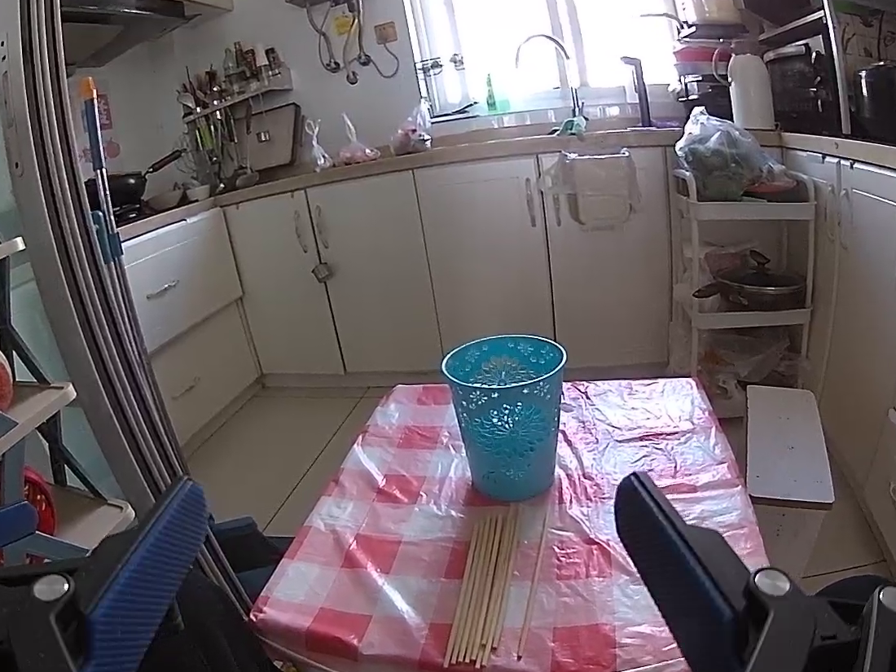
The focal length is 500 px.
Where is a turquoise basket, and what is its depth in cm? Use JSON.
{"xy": [508, 437], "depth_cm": 50.6}
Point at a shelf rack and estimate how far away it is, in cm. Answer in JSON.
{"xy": [694, 213], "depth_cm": 102.2}
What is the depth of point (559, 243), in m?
1.392
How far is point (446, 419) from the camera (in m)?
0.736
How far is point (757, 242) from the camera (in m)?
1.168
